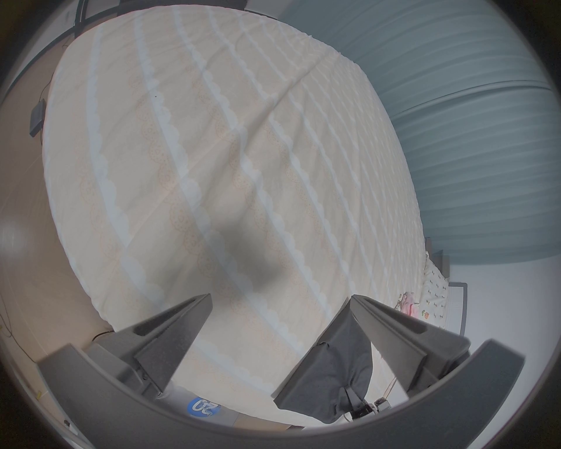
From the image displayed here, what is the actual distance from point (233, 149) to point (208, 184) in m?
0.055

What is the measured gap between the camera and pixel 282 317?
17.8 centimetres

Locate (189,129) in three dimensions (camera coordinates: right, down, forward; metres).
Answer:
(-0.098, -0.103, 0.132)

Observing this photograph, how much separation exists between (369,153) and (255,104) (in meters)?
0.370

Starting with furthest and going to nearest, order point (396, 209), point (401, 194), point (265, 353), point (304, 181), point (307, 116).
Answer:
1. point (401, 194)
2. point (396, 209)
3. point (307, 116)
4. point (304, 181)
5. point (265, 353)

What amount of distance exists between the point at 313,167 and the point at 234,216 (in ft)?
0.505

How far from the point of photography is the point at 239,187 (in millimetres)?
161

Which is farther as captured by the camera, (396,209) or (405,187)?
(405,187)

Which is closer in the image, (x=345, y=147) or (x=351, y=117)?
(x=345, y=147)

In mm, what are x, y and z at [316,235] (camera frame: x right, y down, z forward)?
(56, 17, 224)

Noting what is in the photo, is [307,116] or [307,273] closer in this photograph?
[307,273]

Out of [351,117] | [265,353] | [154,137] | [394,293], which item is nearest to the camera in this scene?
[154,137]

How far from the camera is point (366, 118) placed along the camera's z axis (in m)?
0.440

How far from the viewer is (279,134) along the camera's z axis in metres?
0.202

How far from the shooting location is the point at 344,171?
28.7 centimetres

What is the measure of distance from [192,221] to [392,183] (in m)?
0.651

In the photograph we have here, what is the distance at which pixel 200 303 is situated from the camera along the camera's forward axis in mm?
78

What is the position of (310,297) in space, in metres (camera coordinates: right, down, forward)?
(0.046, 0.108, 0.208)

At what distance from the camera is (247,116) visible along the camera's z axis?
17.4 cm

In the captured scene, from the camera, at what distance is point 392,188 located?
488 millimetres

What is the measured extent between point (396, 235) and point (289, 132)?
52.0cm

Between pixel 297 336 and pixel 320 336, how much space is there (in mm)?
58

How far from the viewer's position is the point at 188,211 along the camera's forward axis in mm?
128
